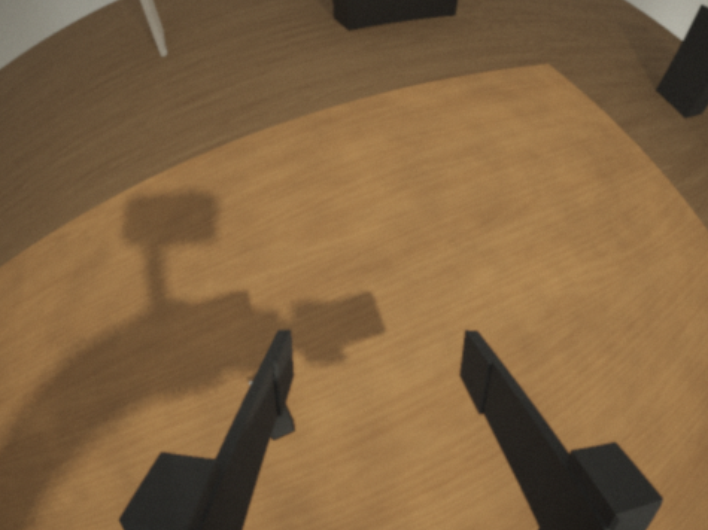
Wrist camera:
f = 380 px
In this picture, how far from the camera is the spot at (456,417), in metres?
0.201 m from the camera.
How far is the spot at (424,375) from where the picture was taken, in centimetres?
Maybe 21.4 cm.
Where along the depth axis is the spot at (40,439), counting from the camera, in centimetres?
Depth: 18.8 cm.
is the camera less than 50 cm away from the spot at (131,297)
yes
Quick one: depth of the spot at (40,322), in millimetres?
235 mm or so.
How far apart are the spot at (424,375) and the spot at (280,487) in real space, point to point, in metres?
My estimate is 0.105 m.
